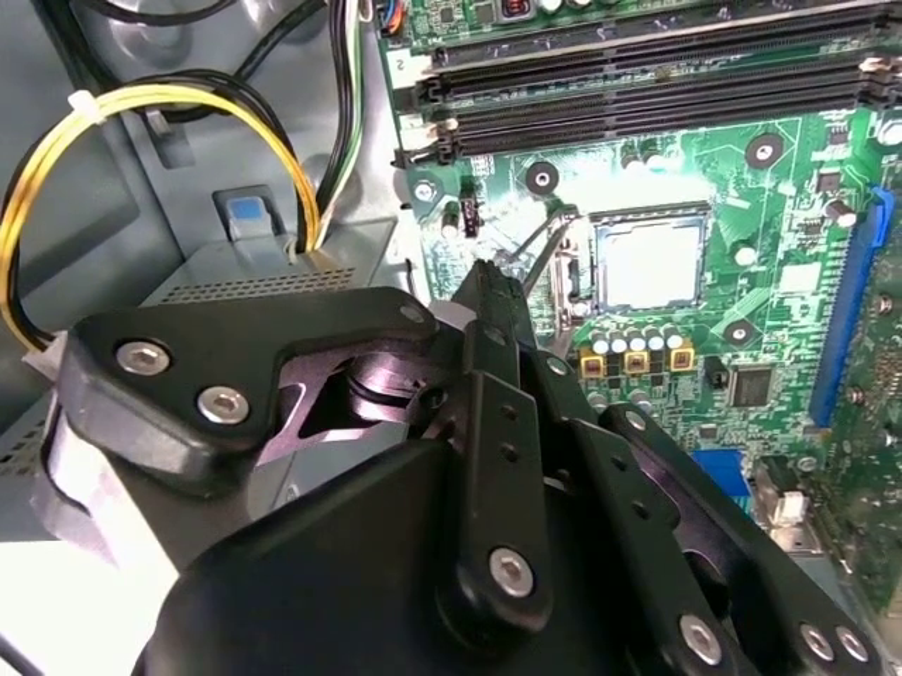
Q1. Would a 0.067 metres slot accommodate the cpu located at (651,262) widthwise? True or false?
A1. True

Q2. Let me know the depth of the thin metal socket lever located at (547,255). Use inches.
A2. Around 8.3 inches.

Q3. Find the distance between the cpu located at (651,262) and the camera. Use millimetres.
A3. About 211 millimetres from the camera.

